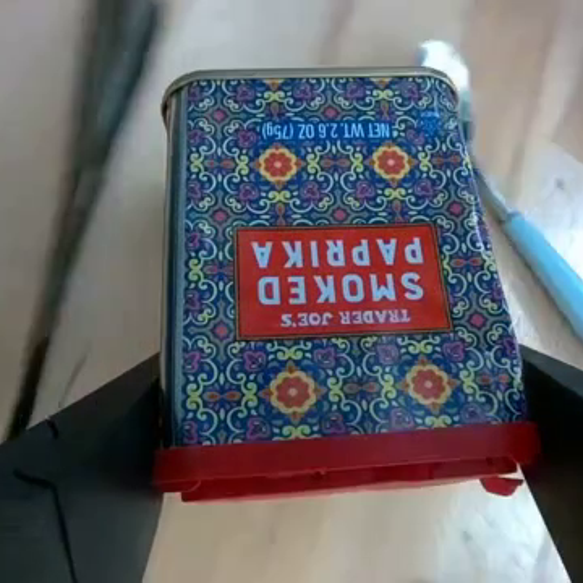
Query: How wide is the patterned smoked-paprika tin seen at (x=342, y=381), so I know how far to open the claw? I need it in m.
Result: Approx. 0.059 m.
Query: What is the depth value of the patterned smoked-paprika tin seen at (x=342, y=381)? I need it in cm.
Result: Approx. 8.5 cm.
